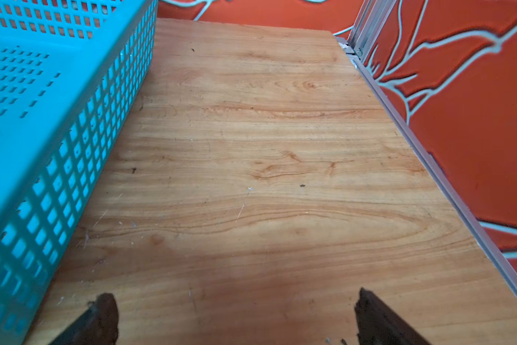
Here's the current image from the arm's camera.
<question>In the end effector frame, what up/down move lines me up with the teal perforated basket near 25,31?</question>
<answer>up by 3.4 inches</answer>
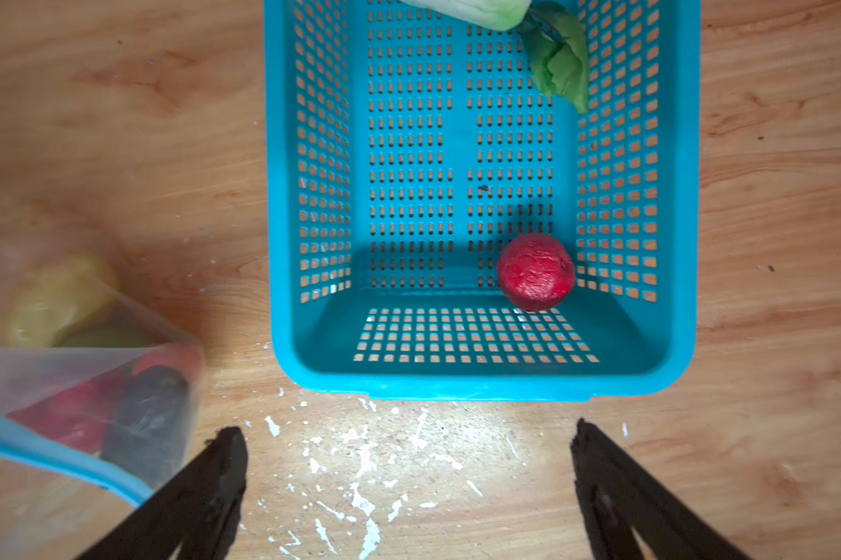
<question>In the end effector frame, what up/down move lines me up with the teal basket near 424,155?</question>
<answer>up by 0.7 inches</answer>
